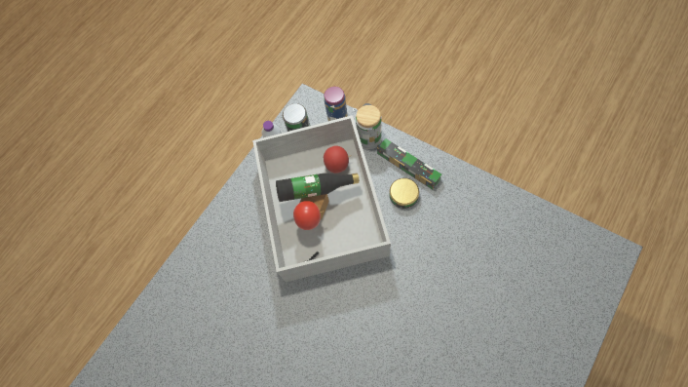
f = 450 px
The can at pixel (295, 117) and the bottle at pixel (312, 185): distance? Roughly 0.8 feet.
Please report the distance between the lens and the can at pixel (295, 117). Roughly 4.4 feet.
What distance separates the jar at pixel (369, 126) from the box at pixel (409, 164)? Roughly 0.5 feet.
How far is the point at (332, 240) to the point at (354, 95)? Roughly 3.8 feet.
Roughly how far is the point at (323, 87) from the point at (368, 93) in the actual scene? Roughly 0.8 feet.
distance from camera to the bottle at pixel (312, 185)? Roughly 4.0 feet.
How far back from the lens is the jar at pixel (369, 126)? Roughly 4.2 feet.
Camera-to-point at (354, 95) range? Roughly 7.5 feet.
